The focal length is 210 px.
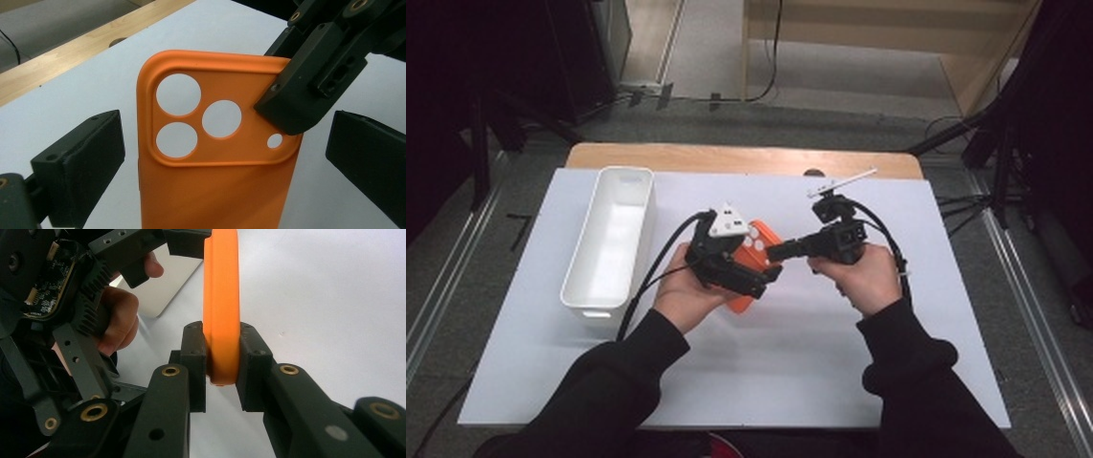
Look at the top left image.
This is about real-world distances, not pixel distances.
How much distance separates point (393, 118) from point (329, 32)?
28.7 centimetres

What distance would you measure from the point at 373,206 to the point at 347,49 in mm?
212

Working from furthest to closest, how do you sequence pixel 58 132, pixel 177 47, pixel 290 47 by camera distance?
pixel 177 47 > pixel 58 132 > pixel 290 47

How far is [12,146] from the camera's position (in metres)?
0.234

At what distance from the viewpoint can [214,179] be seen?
9.7cm

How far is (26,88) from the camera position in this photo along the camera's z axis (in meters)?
0.315

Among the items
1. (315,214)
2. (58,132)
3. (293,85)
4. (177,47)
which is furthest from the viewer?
(177,47)

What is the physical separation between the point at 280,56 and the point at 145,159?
0.243ft

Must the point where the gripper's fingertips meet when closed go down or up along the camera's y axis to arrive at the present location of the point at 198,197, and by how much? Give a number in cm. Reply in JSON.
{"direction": "down", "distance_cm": 3.8}

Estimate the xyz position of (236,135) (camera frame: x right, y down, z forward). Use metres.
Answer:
(0.014, 0.009, 0.087)

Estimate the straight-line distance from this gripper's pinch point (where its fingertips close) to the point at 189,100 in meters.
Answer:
0.174

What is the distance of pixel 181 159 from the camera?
0.299 ft

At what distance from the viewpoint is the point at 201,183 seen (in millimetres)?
98

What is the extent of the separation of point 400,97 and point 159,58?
1.196ft

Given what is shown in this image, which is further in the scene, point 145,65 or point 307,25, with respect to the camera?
point 307,25

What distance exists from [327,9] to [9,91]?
40.8cm

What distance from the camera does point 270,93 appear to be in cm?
7.7

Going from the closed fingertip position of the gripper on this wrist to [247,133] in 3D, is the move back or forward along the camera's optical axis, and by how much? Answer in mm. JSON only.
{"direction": "back", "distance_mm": 24}

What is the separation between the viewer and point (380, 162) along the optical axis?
0.072 meters

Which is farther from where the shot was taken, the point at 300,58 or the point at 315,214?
the point at 315,214

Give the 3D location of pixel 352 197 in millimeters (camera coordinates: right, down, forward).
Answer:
(152, 84, 208)

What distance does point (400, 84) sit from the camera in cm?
30.6

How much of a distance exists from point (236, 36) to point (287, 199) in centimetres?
28.4

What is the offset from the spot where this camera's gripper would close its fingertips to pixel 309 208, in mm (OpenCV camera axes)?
(93, 90, 89)

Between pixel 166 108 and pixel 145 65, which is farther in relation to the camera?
pixel 166 108

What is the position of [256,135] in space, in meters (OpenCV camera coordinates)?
(0.023, 0.009, 0.088)

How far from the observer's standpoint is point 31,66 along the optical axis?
0.346m
